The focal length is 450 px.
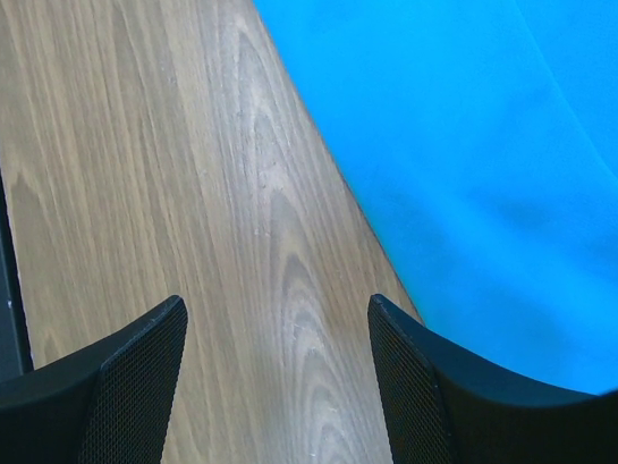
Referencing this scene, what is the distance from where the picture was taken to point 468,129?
21.3 cm

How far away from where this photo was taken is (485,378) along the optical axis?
0.08 metres

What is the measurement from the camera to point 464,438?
0.07 meters

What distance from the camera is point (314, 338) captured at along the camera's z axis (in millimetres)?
233

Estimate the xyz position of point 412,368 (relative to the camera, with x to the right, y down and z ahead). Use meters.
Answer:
(0.023, 0.030, 0.097)

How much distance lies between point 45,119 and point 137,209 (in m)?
0.09

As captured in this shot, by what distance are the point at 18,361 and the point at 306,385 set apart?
19.5 centimetres

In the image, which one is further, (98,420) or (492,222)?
(492,222)

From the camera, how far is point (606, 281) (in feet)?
0.65

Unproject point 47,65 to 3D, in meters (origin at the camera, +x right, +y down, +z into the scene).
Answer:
(-0.168, -0.107, 0.280)

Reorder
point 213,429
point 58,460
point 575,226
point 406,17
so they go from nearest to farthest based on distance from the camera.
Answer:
point 58,460
point 575,226
point 406,17
point 213,429

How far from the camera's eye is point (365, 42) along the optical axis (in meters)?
0.23

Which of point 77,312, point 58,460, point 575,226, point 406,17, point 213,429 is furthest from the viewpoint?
point 77,312

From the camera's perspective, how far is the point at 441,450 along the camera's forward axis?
0.08 m

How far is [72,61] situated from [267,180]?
0.502 feet

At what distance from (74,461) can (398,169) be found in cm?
18.3

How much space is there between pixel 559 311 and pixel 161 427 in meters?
0.17

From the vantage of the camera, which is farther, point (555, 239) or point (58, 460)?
point (555, 239)

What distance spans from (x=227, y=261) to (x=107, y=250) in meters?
0.08

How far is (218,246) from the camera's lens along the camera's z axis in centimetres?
24.7

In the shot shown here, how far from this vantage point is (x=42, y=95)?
0.28 m

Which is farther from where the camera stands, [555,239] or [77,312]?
[77,312]

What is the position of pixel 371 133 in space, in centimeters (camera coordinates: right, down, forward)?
(3.1, -4.9, 22.4)
